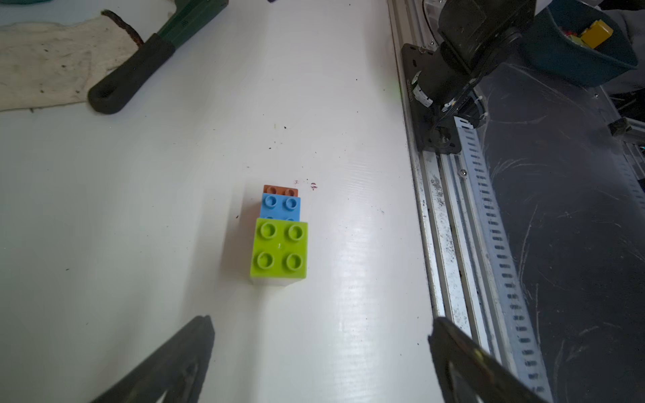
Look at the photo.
Query: Find the distance between the spot at pixel column 242, row 376 and the camera.
Result: 18.3 centimetres
Query: How far apart, point to point, are the spot at pixel column 352, row 230 and the spot at pixel column 379, row 52?
Result: 29.8 centimetres
Query: Give the depth of the spot at pixel column 352, row 230 relative to the camera.
Result: 25.3 centimetres
Query: i need the depth for the spot at pixel column 474, row 288
Result: 26.5 centimetres
Query: Guess how far the spot at pixel column 91, row 227 is from the lens.
Result: 19.1 centimetres
Query: How much distance separates the camera from the spot at pixel column 224, row 251?
Result: 21.2 centimetres
Query: What is the Euclidean distance between the spot at pixel column 474, row 288 and the spot at pixel column 105, row 64?
Result: 46.9 centimetres
Query: Of the spot at pixel column 379, row 52 and the spot at pixel column 105, row 64, which one is farther from the camera?
Result: the spot at pixel column 379, row 52
